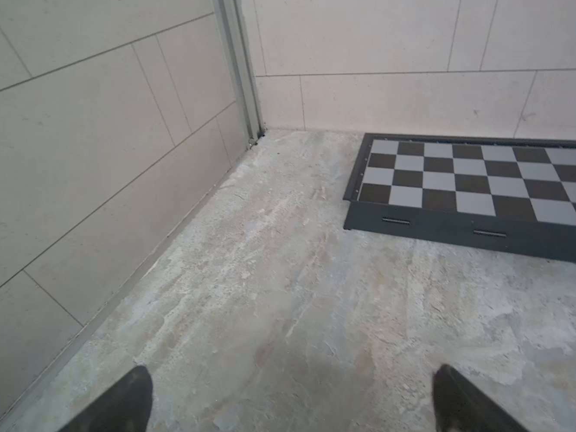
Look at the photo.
1. State the lateral offset of the chessboard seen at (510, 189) with respect to the gripper tips.
right 0.199 m
2. Tell me the along-axis distance from the gripper's tips to the chessboard.
approx. 0.175 m
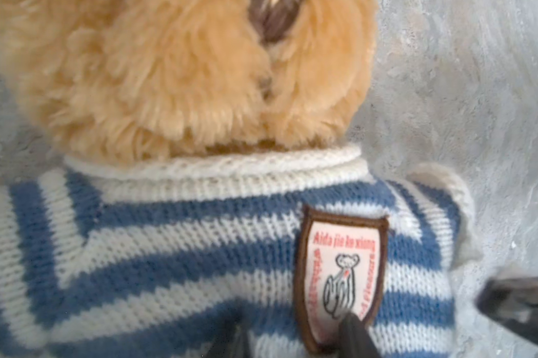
3. State the lateral offset of the sleeve seen at (1, 240) with respect to the gripper tips.
left 0.076 m
4. Tell me the along-axis distance from the gripper's tips to the striped sweater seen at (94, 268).
approx. 0.006 m
